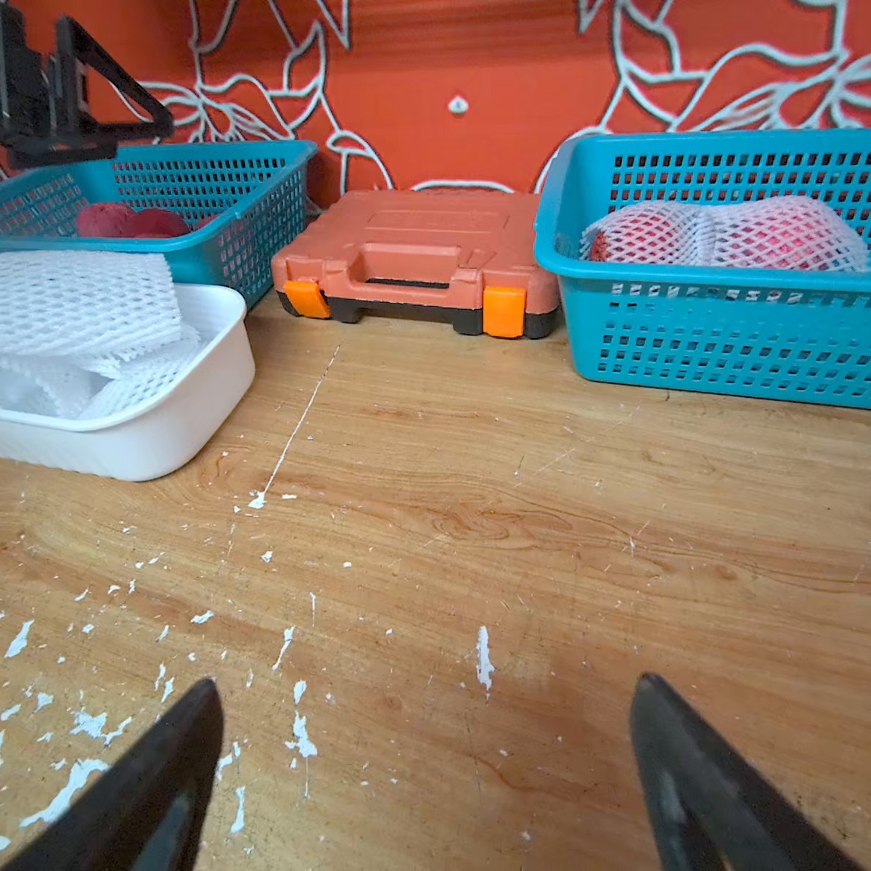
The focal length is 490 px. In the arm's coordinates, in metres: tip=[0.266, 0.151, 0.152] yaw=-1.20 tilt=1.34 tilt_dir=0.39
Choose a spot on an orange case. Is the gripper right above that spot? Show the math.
Orange case: pixel (410, 263)
Spot straight below the gripper: (463, 870)
Offset right in the picture ≈ -0.029 m
Offset up in the picture ≈ 0.395 m
Picture right, in the arm's axes = (cos(yaw), sin(yaw)) = (cos(-1.20), sin(-1.20)) = (0.362, -0.932)
Picture up, in the arm's axes = (-sin(yaw), cos(yaw)) = (0.932, 0.362)
Move = offset right × picture right + offset up × picture up = -0.029 × (0.362, -0.932) + 0.395 × (0.932, 0.362) = (0.358, 0.170) m
New position = tip + move = (0.266, 0.151) + (0.358, 0.170) = (0.624, 0.321) m
Distance to move = √(0.358² + 0.170²) = 0.396 m
Lined up (within 0.02 m)? 0.396 ≥ 0.02, so no
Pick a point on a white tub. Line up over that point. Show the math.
White tub: pixel (169, 445)
Spot straight below the gripper: (463, 870)
Offset right in the picture ≈ -0.190 m
Offset up in the picture ≈ 0.205 m
Picture right, in the arm's axes = (cos(yaw), sin(yaw)) = (cos(-1.20), sin(-1.20)) = (0.362, -0.932)
Picture up, in the arm's axes = (-sin(yaw), cos(yaw)) = (0.932, 0.362)
Move = offset right × picture right + offset up × picture up = -0.190 × (0.362, -0.932) + 0.205 × (0.932, 0.362) = (0.122, 0.251) m
New position = tip + move = (0.266, 0.151) + (0.122, 0.251) = (0.388, 0.402) m
Distance to move = √(0.122² + 0.251²) = 0.279 m
Lined up before moving (within 0.02 m)? 0.279 ≥ 0.02, so no
